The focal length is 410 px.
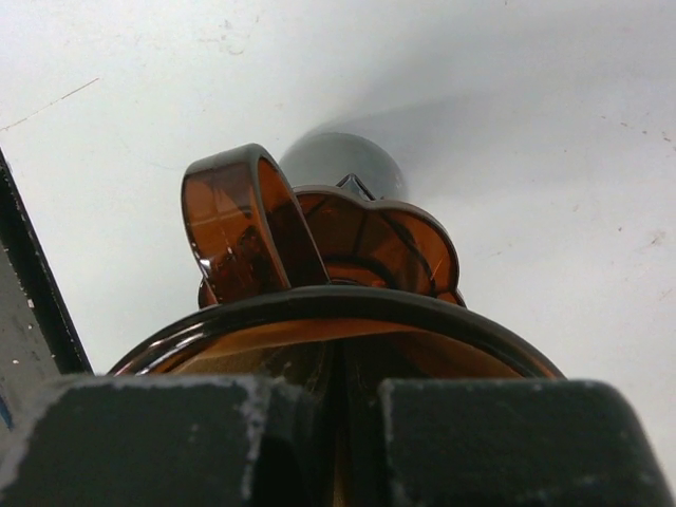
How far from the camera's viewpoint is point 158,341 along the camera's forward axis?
81 mm

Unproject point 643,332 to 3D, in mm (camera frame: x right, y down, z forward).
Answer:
(235, 60, 318)

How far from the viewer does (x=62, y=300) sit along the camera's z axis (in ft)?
0.99

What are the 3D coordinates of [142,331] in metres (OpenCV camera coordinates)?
(-0.152, 0.057, 0.310)

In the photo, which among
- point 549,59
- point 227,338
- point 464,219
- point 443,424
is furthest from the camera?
point 464,219

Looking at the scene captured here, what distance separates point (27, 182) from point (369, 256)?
0.25 metres

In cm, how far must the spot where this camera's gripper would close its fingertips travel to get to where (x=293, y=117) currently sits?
14.4

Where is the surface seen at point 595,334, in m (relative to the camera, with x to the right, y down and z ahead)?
(0.197, 0.061, 0.319)

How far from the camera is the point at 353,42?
0.23 m

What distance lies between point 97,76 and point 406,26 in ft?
0.59

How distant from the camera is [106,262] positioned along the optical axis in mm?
287

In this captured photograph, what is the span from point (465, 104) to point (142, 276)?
0.24m

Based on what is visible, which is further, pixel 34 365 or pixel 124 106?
pixel 34 365

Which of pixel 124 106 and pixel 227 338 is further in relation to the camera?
pixel 124 106

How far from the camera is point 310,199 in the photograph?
128mm

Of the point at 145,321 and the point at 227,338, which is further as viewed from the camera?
the point at 145,321

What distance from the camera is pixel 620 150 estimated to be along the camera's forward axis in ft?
0.85

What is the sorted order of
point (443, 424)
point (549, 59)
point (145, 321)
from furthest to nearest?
point (145, 321) → point (549, 59) → point (443, 424)

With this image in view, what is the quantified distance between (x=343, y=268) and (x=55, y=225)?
24.4cm

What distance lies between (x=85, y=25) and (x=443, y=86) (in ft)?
0.67

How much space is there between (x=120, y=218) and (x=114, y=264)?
36 millimetres

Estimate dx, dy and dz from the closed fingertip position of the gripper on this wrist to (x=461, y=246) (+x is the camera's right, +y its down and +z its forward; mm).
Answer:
(83, -23, 137)

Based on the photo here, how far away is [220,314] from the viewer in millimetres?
77

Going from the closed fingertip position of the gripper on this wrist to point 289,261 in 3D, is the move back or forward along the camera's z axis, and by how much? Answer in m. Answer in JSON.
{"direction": "back", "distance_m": 0.045}

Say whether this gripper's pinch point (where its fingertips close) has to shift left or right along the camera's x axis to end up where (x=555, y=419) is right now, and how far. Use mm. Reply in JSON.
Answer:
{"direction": "right", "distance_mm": 18}

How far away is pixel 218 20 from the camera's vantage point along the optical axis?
227 millimetres

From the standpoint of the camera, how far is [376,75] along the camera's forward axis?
9.45 inches
